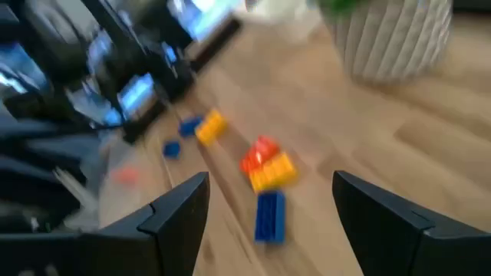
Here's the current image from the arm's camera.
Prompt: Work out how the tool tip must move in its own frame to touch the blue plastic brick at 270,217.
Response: Right by 1.6 centimetres, then down by 15.0 centimetres, then forward by 16.6 centimetres.

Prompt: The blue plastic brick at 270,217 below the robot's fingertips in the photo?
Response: Yep.

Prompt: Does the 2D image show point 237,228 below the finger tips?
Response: Yep.

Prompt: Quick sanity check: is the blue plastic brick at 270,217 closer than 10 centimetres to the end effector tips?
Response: Nope.

